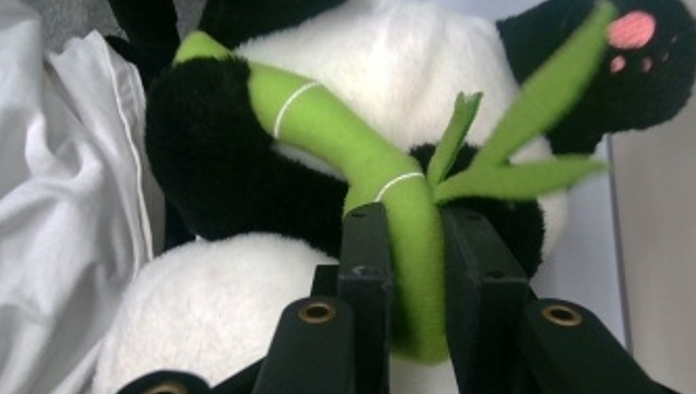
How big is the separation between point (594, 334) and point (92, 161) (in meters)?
0.307

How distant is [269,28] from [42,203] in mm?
193

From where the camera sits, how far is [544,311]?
67 millimetres

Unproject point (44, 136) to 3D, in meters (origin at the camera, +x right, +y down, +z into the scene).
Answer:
(-0.182, -0.036, 0.280)

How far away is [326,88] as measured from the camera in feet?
0.445

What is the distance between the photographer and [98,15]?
1.204 metres

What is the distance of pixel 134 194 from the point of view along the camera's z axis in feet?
1.002

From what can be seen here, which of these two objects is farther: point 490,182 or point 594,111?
point 594,111

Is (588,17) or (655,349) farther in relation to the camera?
(655,349)

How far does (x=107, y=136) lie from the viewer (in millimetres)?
305

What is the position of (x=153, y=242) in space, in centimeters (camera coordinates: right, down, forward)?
(-13.1, 3.1, 31.0)

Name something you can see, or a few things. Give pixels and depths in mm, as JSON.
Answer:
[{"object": "cloth", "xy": [17, 194], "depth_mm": 255}, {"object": "bamboo stalk", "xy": [342, 138], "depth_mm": 122}]

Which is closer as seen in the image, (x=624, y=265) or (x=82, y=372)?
(x=624, y=265)

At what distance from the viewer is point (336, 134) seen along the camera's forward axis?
0.128m

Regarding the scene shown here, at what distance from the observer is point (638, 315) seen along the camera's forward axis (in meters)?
0.208

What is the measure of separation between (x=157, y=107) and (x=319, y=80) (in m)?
0.048

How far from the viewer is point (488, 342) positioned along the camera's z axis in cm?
7.2

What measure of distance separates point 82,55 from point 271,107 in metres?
0.263
